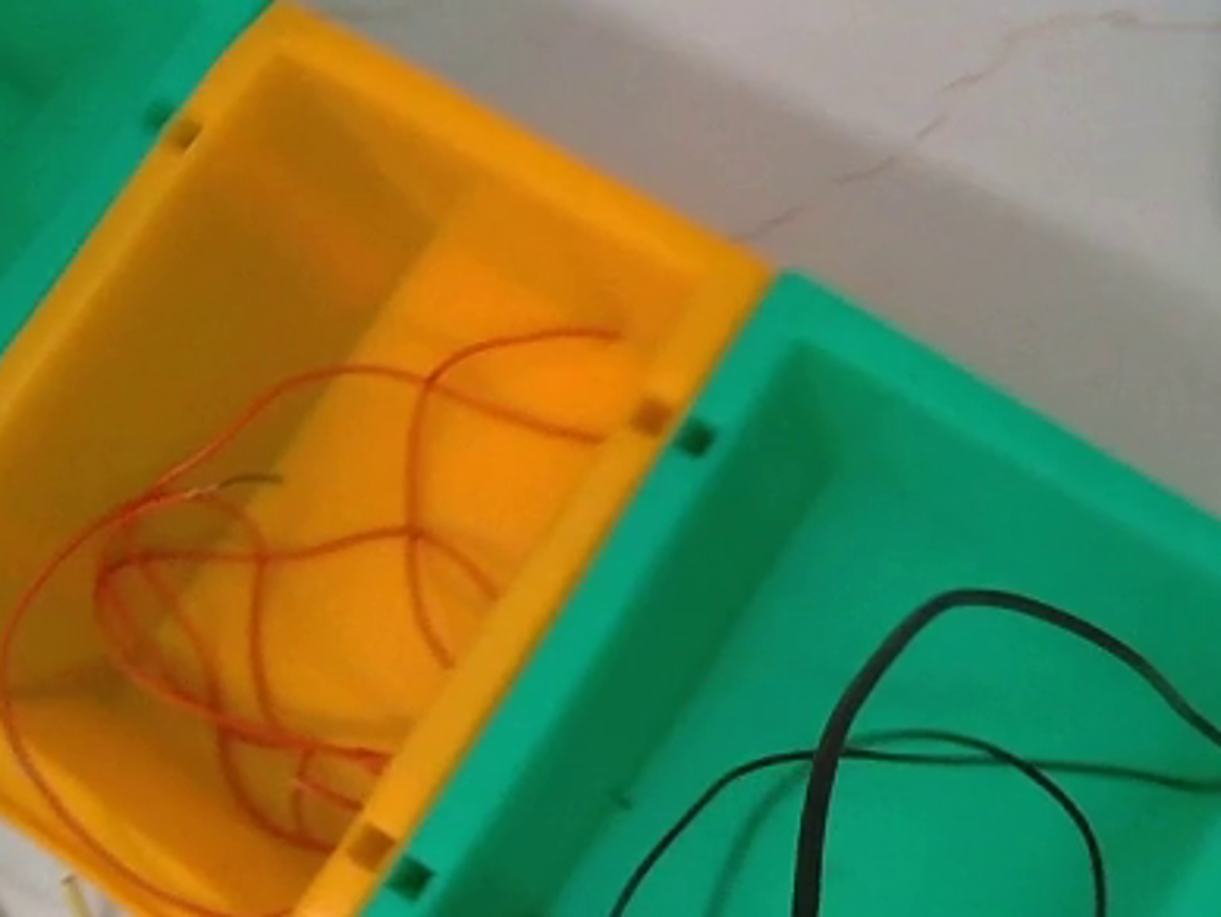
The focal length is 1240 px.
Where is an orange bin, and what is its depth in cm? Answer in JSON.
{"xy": [205, 588], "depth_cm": 29.8}
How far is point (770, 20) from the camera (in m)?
0.32
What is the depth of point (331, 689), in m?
0.29
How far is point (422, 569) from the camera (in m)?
0.30
